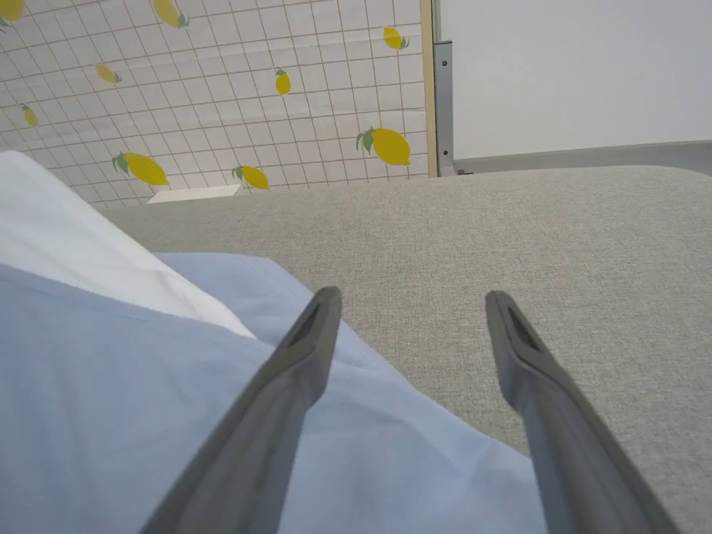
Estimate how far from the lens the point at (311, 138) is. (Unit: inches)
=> 32.4
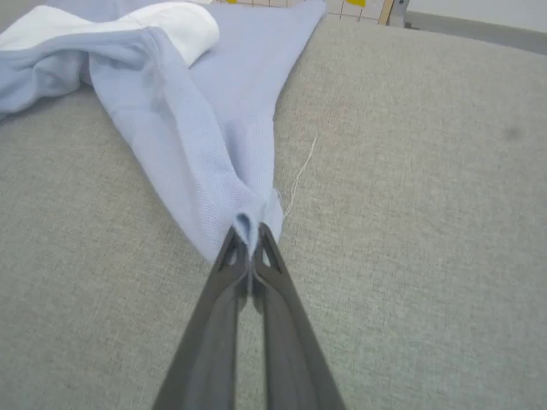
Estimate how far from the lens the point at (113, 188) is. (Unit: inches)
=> 7.8
